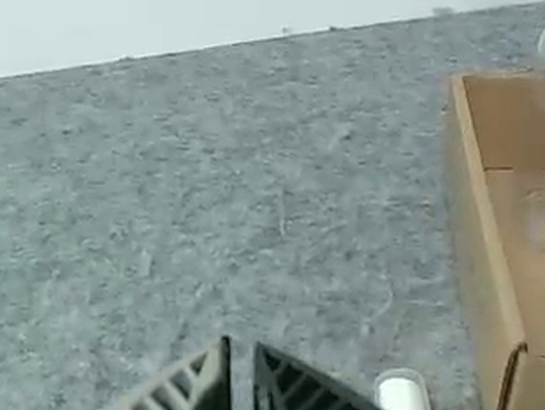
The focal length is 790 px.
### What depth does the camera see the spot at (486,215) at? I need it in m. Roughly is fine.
Depth: 0.24 m.

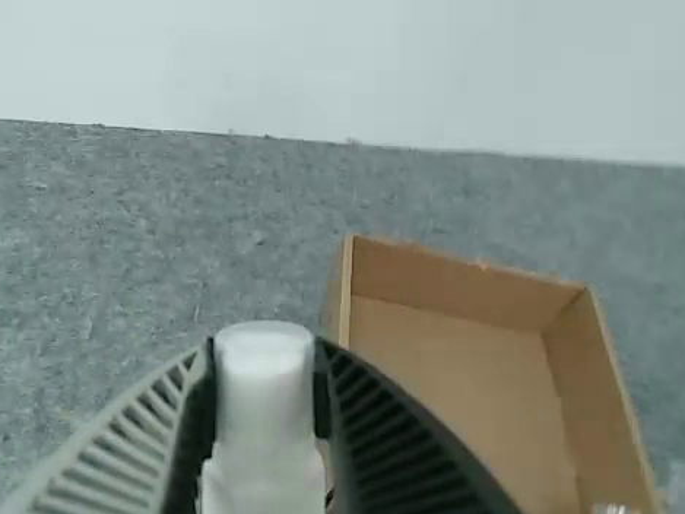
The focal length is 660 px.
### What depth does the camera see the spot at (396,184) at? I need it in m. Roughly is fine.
Depth: 0.57 m.

